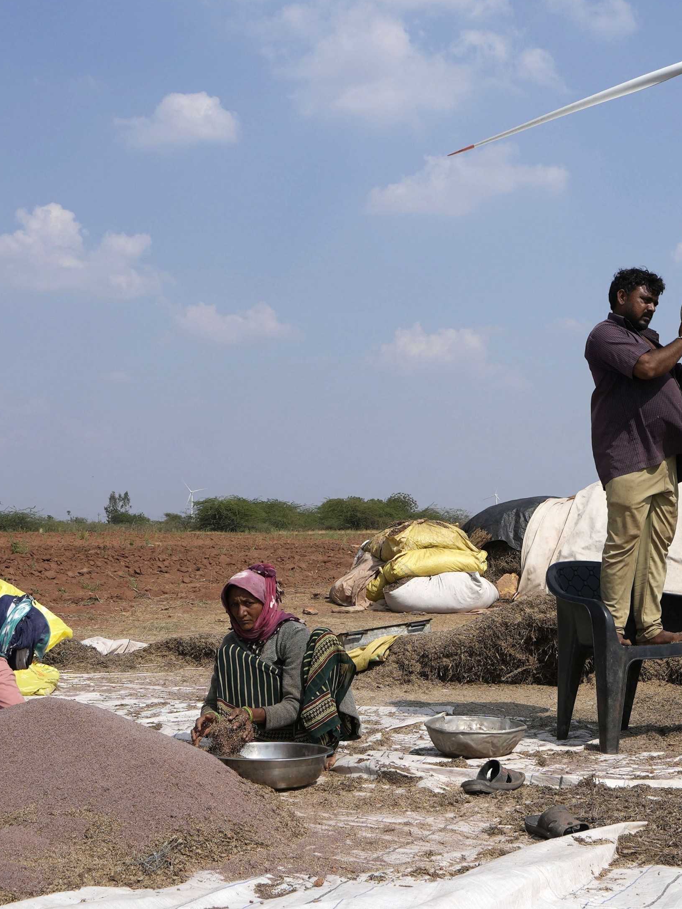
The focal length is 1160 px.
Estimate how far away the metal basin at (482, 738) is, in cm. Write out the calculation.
Edges: (424, 725), (527, 727)
Actual span ≈ 37.9 cm
Apparent span = √((527 - 424)² + (727 - 725)²) = 103 px
Depth = focal length × actual span / apparent span = 1160 × 37.9 / 103 = 426.8 cm
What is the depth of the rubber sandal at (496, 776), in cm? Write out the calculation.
Edges: (461, 786), (524, 775)
Actual span ≈ 20.9 cm
Apparent span = √((524 - 461)² + (786 - 775)²) = 64 px
Depth = focal length × actual span / apparent span = 1160 × 20.9 / 64 = 378.8 cm
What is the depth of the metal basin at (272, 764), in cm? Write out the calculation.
Edges: (218, 759), (325, 761)
Actual span ≈ 34.3 cm
Apparent span = √((325 - 218)² + (761 - 759)²) = 107 px
Depth = focal length × actual span / apparent span = 1160 × 34.3 / 107 = 371.9 cm
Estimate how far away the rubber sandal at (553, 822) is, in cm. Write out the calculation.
Edges: (524, 819), (590, 826)
Actual span ≈ 17.9 cm
Apparent span = √((590 - 524)² + (826 - 819)²) = 66 px
Depth = focal length × actual span / apparent span = 1160 × 17.9 / 66 = 314.6 cm
